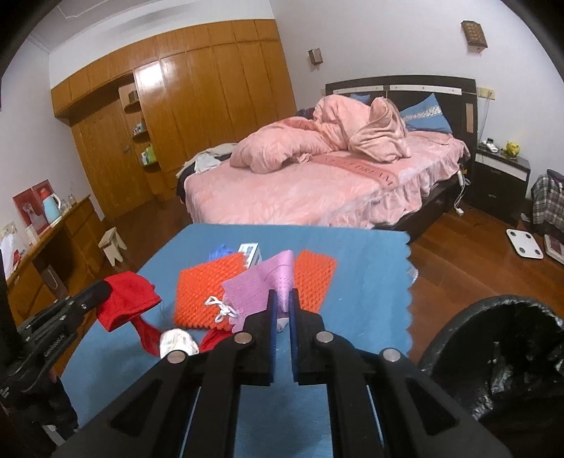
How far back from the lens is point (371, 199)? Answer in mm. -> 753
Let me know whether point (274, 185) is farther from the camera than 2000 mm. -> No.
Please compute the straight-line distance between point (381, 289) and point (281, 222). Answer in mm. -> 397
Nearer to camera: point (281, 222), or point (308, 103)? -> point (281, 222)
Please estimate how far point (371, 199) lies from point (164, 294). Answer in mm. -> 727
